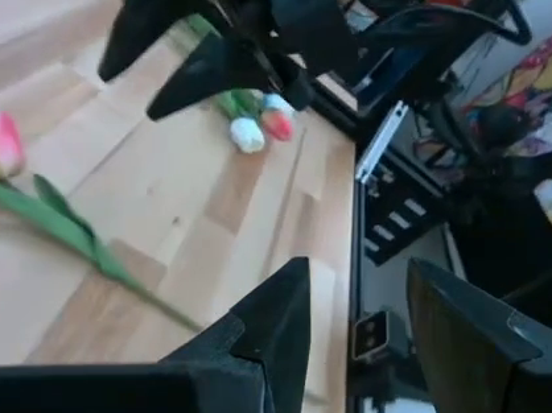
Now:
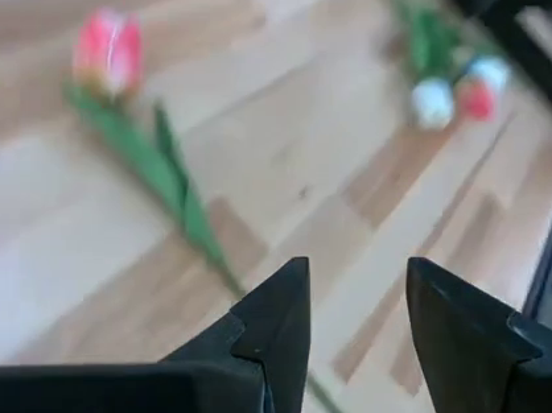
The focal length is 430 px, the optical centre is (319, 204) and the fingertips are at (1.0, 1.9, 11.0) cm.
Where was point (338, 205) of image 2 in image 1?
[205, 222]
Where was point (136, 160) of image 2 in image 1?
[44, 222]
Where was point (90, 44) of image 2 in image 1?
out of view
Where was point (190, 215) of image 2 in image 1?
[101, 256]
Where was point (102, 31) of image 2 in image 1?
out of view
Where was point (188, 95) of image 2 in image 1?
[59, 162]
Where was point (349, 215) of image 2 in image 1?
[214, 228]
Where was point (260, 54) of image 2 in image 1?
[105, 119]
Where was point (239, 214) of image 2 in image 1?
[135, 247]
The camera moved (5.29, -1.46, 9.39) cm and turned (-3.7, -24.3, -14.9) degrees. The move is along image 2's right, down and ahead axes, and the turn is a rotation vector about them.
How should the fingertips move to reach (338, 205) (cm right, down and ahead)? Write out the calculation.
Same point in image 1: (205, 222)
Lens distortion: small
Corrected for the turn = (205, 222) rotated by (3.7, 24.3, 14.9) degrees = (391, 188)
Disparity in x = 391 - 338 = 53 px
Pixels from centre = 391 - 319 = 72 px
Depth = (focal length * move right - pixels from centre * move ahead) / disparity = (430 * 5.29 - 72 * 9.39) / 53 = (2274.7 - 676.08) / 53 = 1598.62 / 53 = 30.2 cm
Right of the camera = (x - centre x) * depth / focal length = (338 - 319) * 30.2 / 430 = 1.3 cm
Down from the camera = (y - centre y) * depth / focal length = (205 - 204) * 30.2 / 430 = 0.1 cm
Offset = (right, down, depth) - fingertips = (1.3, 0.1, 30.2) - (1.0, 1.9, 11.0) = (0.3, -1.8, 19.2) cm
Would the fingertips close on that exact spot? no
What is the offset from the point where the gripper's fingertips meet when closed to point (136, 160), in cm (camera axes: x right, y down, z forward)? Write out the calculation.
Same point in image 1: (44, 222)
Lens distortion: small
Corrected for the turn = (44, 222) rotated by (3.7, 24.3, 14.9) degrees = (261, 154)
Disparity in x = 261 - 136 = 125 px
Pixels from centre = 261 - 319 = -58 px
Depth = (focal length * move right - pixels from centre * move ahead) / disparity = (430 * 5.29 - (-58) * 9.39) / 125 = (2274.7 - (-544.62)) / 125 = 2819.32 / 125 = 22.6 cm
Right of the camera = (x - centre x) * depth / focal length = (136 - 319) * 22.6 / 430 = -9.6 cm
Down from the camera = (y - centre y) * depth / focal length = (160 - 204) * 22.6 / 430 = -2.3 cm
Offset = (right, down, depth) - fingertips = (-9.6, -2.3, 22.6) - (1.0, 1.9, 11.0) = (-10.6, -4.2, 11.6) cm
Would the fingertips close on that exact spot? no
